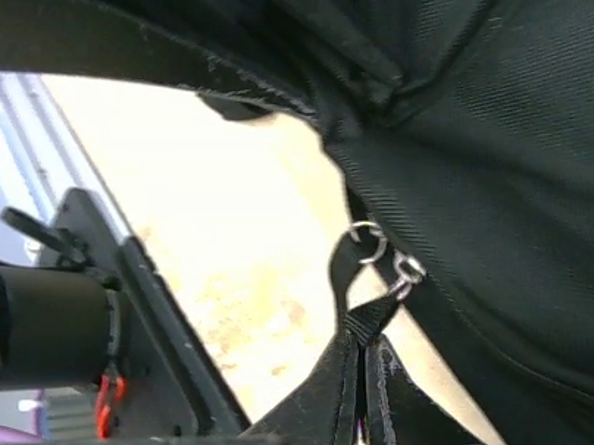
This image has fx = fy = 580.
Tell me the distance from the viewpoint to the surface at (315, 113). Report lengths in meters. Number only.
0.170
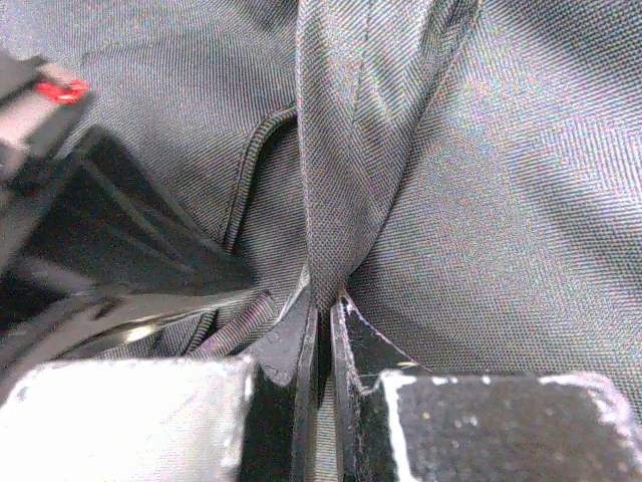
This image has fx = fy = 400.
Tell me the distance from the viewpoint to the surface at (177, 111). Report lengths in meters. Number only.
0.171
